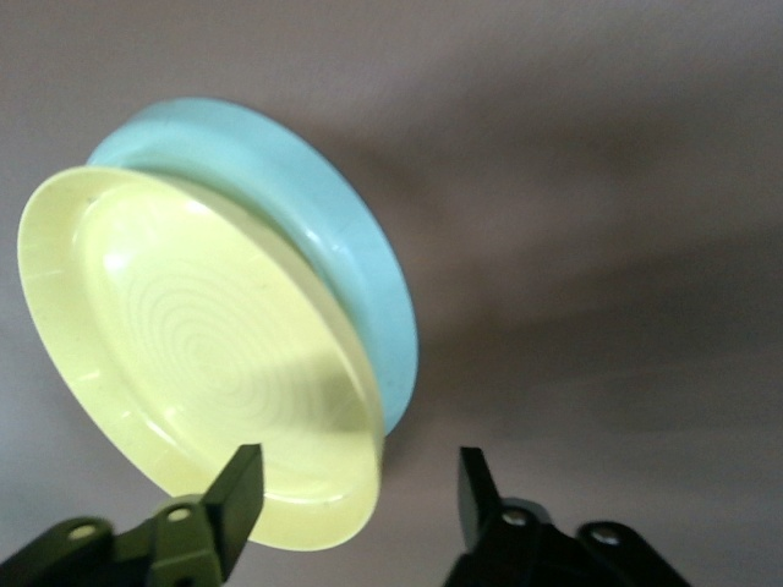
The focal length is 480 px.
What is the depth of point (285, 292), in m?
0.178
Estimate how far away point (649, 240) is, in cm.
13.6
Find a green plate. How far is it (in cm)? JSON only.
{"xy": [202, 336], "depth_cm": 21.3}
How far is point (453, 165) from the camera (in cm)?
15.2
